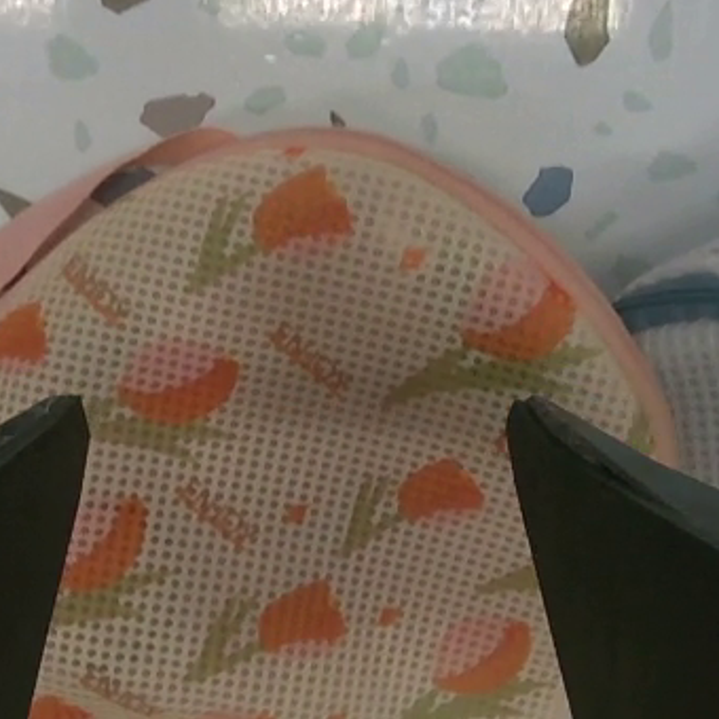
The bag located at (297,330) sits 4.9cm from the gripper's fingertips.
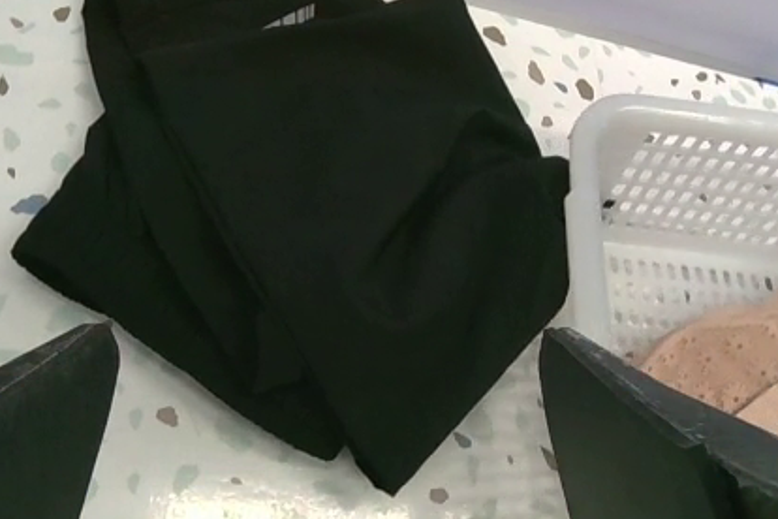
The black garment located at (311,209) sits 21.0cm from the gripper's fingertips.
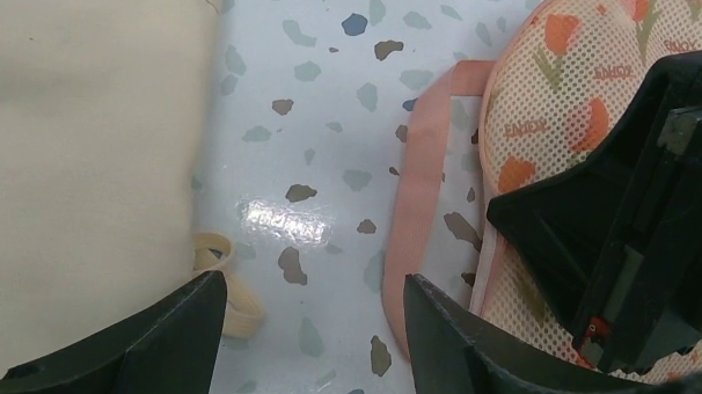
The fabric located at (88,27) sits 12.3cm from the gripper's fingertips.
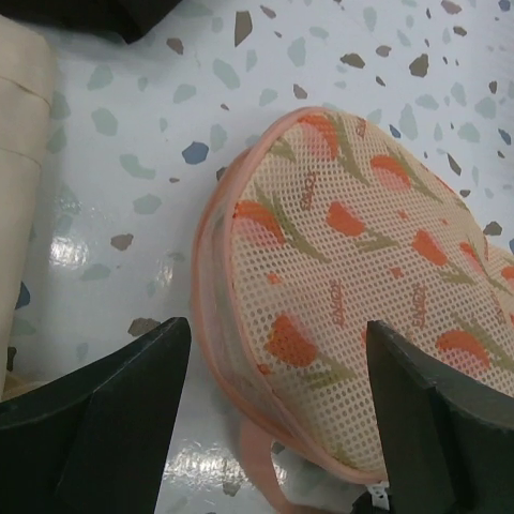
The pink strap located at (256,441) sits 10.4cm from the gripper's fingertips.
